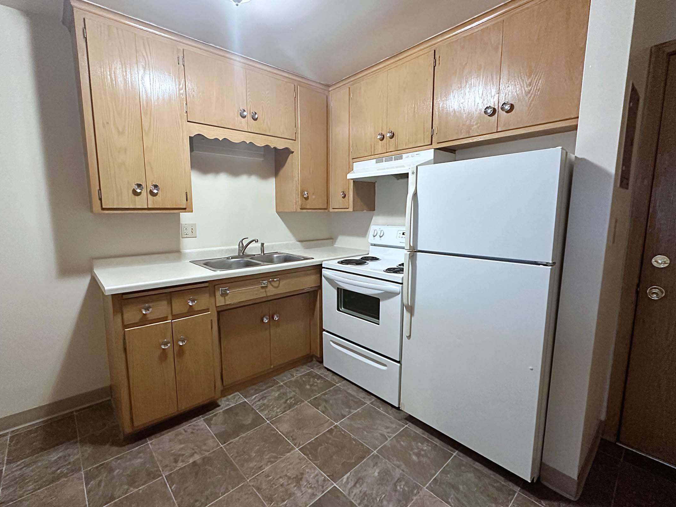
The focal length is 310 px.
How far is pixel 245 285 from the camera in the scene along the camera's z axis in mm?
2034

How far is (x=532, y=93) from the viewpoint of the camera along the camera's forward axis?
1.66 m

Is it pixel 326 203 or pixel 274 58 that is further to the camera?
pixel 326 203

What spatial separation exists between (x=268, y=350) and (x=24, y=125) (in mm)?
2005

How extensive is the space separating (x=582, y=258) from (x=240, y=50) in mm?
2319

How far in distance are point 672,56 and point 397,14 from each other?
1303 mm

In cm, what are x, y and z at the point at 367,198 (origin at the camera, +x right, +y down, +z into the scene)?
(25, -48, 277)

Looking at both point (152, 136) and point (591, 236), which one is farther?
point (152, 136)

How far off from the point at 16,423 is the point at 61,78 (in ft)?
6.76

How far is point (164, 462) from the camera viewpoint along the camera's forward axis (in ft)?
5.12

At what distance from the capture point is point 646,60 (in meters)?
1.55

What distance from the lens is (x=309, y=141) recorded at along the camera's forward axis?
2.65 m

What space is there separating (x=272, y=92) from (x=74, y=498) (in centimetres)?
263

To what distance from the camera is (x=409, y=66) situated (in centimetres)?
216

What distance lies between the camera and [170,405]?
177 centimetres

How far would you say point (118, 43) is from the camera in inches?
65.6

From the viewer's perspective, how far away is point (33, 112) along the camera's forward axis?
1.70 metres

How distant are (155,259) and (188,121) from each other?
3.17ft

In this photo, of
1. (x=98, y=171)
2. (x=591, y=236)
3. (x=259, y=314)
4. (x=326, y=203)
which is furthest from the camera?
(x=326, y=203)

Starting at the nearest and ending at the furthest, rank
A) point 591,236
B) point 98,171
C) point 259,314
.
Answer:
point 591,236 → point 98,171 → point 259,314

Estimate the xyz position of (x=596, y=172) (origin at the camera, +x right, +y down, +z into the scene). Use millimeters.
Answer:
(1042, -327, 1332)

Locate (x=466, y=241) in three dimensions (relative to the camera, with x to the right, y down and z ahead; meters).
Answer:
(0.62, -0.06, 1.57)

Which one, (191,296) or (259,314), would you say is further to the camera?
(259,314)
